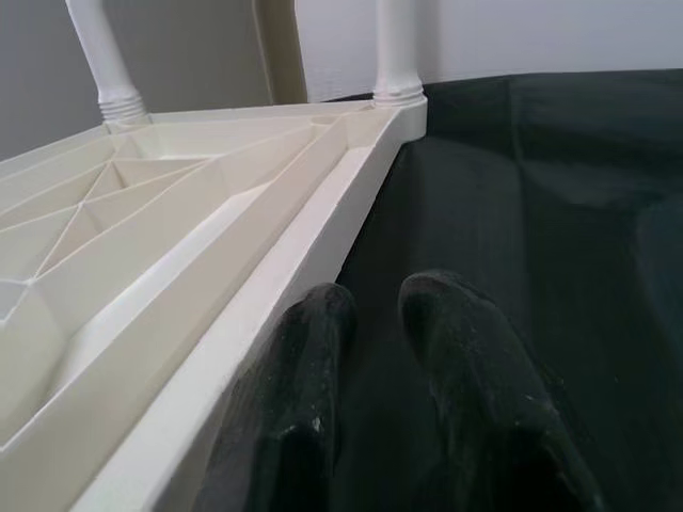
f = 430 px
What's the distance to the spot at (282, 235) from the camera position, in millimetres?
187 mm.
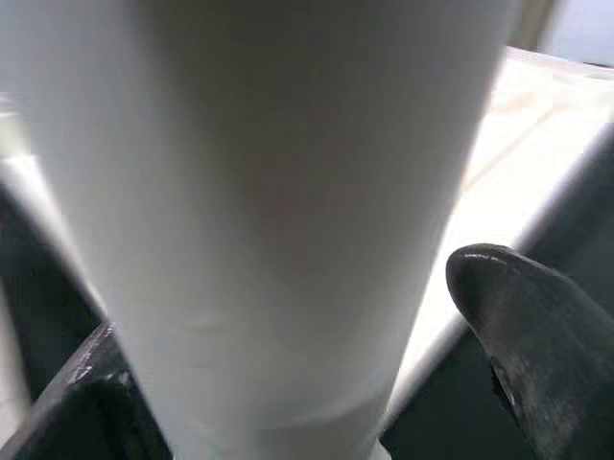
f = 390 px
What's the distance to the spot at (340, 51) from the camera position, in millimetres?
86 mm.
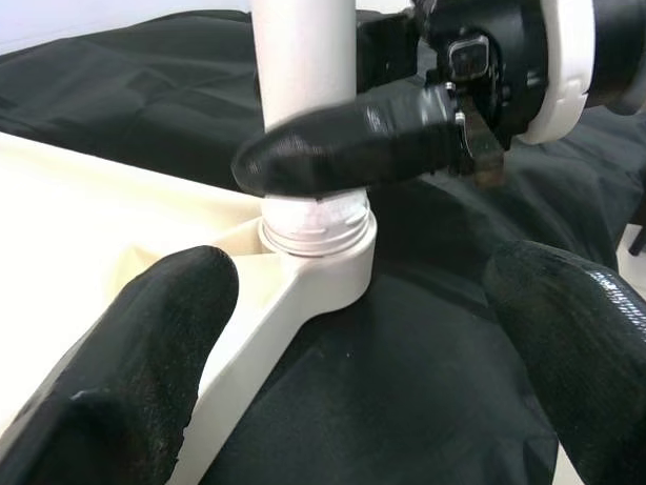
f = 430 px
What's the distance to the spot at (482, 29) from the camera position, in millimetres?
123 mm.
